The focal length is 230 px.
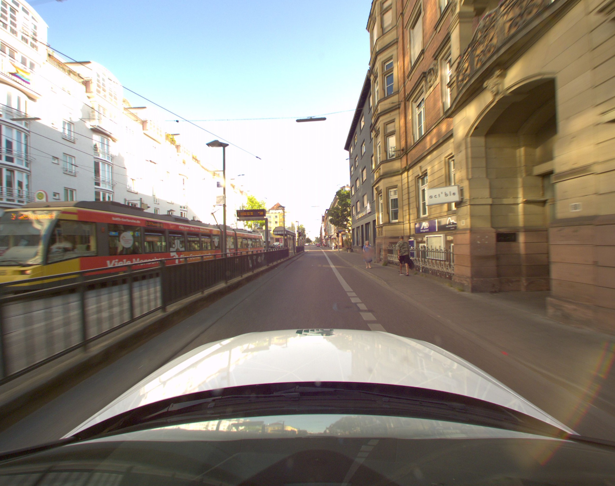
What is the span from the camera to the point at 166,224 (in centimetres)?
1251

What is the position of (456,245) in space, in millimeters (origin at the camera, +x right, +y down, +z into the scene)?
(4597, 113, 7334)

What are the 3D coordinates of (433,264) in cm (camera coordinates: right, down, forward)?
(471, 89, 891)

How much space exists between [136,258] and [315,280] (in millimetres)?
7986

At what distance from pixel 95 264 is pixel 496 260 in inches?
530

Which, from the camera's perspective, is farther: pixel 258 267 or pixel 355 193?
pixel 355 193

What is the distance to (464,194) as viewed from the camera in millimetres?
6931

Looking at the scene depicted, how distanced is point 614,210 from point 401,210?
10.3 metres

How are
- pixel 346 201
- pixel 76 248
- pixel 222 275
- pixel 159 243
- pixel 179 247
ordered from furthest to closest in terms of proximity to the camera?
pixel 346 201, pixel 179 247, pixel 159 243, pixel 76 248, pixel 222 275

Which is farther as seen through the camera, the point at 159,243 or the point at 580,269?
the point at 159,243

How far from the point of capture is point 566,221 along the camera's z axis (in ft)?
13.5

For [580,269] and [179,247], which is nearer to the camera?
[580,269]

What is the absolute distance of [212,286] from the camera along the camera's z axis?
593cm

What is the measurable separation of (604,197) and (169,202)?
37916 millimetres

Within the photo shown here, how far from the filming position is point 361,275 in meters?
11.0

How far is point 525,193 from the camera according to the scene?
6.74m

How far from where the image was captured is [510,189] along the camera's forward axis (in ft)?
22.5

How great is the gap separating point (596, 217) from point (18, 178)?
1077 inches

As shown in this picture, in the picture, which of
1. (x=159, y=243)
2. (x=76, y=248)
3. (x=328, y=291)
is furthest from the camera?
(x=159, y=243)

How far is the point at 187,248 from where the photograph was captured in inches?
565

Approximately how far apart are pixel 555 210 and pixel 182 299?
7435 mm

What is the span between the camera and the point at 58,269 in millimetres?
7423

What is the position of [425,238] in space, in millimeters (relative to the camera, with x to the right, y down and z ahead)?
(5529, -159, 11209)
